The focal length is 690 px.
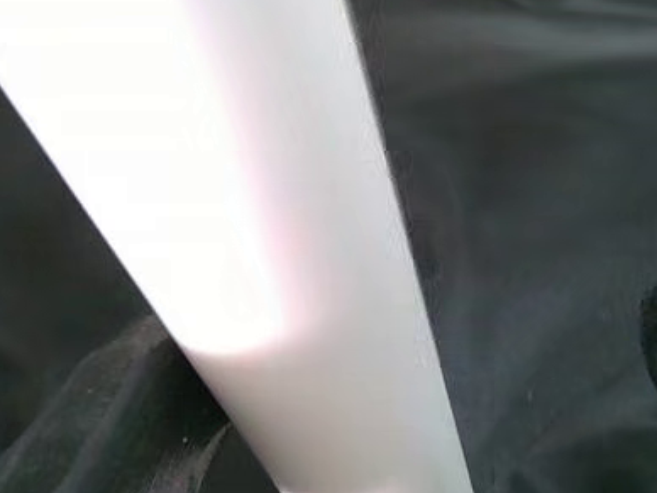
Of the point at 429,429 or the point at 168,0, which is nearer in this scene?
the point at 168,0

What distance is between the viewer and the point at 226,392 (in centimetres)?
7.7

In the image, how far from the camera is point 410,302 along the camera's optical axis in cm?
7.7

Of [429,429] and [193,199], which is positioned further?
[429,429]

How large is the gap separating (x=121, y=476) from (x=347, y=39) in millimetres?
45

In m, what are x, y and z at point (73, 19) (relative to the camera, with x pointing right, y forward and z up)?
(-0.019, 0.053, 0.017)

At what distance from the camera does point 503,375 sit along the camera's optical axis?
135mm

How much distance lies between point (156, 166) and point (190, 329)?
0.019 meters

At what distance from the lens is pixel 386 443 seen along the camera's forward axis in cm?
8.3

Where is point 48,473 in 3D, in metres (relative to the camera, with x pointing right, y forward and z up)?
(-0.025, 0.064, -0.020)

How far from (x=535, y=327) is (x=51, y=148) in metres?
0.106

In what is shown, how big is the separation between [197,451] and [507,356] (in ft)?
0.250

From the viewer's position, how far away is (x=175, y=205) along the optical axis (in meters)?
0.060

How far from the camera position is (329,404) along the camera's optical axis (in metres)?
0.076

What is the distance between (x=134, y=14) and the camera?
5.3 cm

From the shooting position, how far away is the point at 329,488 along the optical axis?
0.086 metres

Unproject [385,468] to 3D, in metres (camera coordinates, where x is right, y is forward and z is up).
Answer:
(0.007, 0.085, -0.027)

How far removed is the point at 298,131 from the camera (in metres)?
0.059
